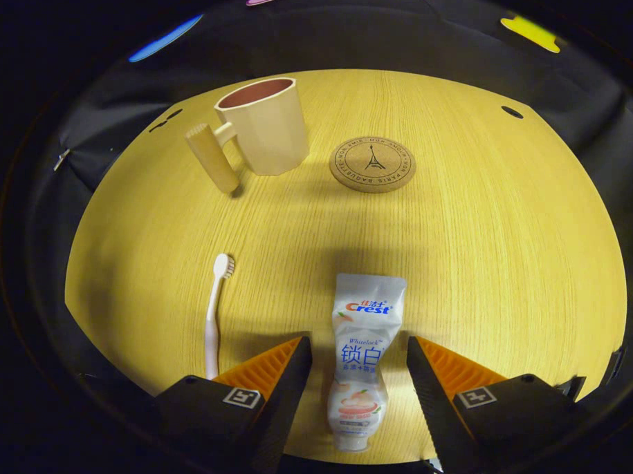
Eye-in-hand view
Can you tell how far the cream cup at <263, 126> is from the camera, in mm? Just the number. 170
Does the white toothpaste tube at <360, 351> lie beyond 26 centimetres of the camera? No
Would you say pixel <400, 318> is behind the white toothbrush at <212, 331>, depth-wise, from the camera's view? No
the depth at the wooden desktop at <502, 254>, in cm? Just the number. 14.8
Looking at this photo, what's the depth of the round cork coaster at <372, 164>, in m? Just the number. 0.214
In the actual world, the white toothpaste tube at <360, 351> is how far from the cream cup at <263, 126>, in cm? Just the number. 21.0
